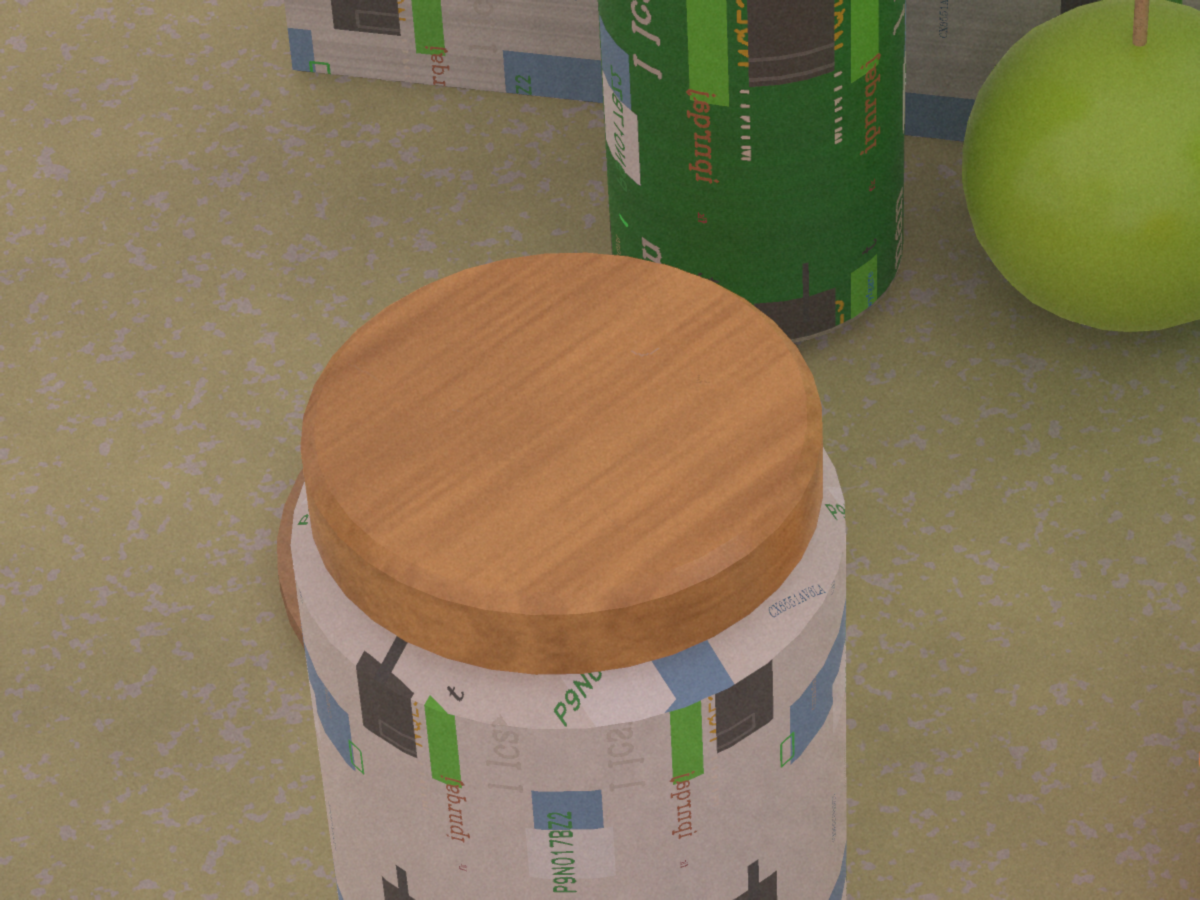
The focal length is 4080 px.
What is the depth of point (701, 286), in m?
0.551
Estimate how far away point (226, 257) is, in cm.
75.3
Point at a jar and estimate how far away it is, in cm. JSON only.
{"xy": [575, 594], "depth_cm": 51.1}
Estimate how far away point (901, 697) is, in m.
0.667
